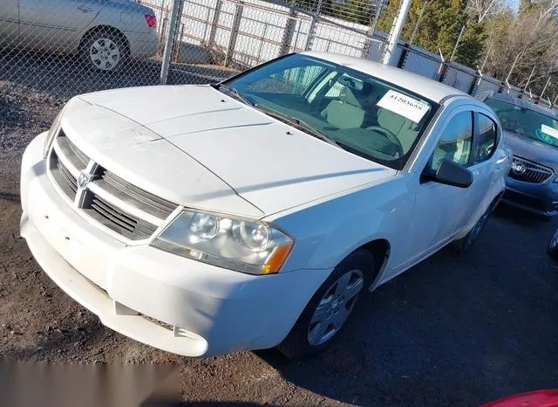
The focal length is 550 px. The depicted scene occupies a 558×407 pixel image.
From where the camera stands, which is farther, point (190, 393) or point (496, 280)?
point (496, 280)

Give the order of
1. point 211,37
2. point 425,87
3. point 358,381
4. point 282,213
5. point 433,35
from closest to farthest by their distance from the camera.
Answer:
point 282,213 < point 358,381 < point 425,87 < point 211,37 < point 433,35

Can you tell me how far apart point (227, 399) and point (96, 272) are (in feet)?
3.02

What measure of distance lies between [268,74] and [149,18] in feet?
15.8

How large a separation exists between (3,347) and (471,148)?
3.65 metres

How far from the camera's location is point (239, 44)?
14.0 m

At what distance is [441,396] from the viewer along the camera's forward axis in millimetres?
3314

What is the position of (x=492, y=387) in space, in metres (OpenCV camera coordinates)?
(1.36, 1.17, 3.54)

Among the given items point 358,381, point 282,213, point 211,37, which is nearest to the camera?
point 282,213

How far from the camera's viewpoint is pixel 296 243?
2.53 meters

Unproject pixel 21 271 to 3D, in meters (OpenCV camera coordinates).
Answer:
(-1.58, 0.41, 3.39)

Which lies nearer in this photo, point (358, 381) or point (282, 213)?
point (282, 213)

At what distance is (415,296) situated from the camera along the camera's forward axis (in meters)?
4.51

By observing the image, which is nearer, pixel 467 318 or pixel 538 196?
pixel 467 318

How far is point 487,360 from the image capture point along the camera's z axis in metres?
3.85

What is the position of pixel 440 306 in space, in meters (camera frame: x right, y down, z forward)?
(1.30, 0.83, 4.46)

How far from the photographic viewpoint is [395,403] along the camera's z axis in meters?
3.13

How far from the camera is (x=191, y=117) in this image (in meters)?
3.39

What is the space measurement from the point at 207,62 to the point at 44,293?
11.4m

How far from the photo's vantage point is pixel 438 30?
45.8 metres

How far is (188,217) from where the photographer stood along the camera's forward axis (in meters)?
2.51

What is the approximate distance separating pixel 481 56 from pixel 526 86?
21.8 feet

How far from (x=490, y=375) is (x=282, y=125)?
7.07ft
